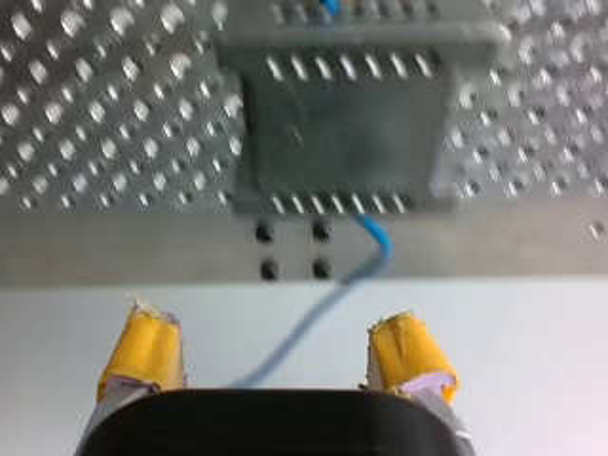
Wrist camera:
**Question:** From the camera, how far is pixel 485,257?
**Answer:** 31.3 cm

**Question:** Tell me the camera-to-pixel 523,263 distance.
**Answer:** 31.7 cm

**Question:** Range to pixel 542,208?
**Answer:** 29.0 cm

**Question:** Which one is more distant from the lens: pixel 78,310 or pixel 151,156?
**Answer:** pixel 78,310

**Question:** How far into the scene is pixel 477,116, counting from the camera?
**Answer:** 25.5 cm

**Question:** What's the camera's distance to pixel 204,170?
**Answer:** 27.2 cm

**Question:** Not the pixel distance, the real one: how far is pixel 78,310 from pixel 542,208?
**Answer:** 48.4 cm

